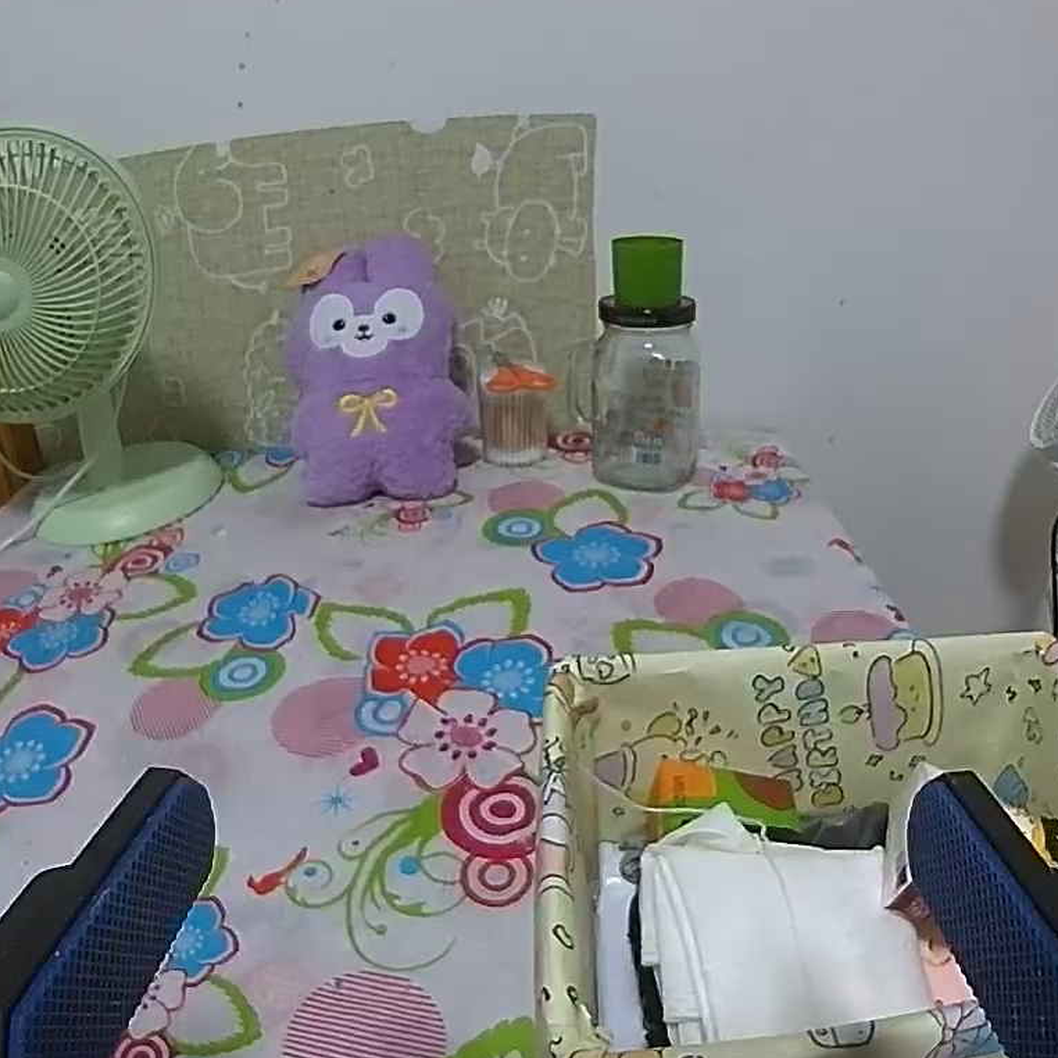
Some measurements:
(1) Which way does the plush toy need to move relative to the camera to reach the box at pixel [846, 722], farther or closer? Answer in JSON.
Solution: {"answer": "closer"}
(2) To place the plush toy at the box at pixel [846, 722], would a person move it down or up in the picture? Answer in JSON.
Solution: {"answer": "down"}
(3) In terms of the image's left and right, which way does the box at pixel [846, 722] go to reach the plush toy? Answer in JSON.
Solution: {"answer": "left"}
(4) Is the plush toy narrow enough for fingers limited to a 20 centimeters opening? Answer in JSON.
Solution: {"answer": true}
